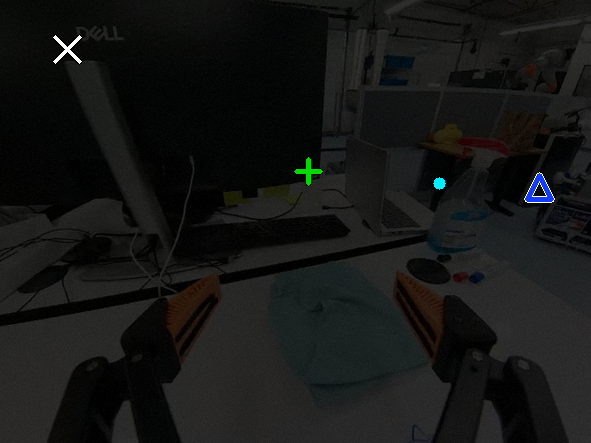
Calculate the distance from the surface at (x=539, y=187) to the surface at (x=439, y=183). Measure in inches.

49.9

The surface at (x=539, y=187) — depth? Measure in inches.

98.1

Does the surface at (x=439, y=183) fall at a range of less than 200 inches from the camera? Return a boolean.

true

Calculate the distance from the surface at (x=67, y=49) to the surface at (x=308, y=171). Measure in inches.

18.8

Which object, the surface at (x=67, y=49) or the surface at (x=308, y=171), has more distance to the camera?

surface at (x=308, y=171)

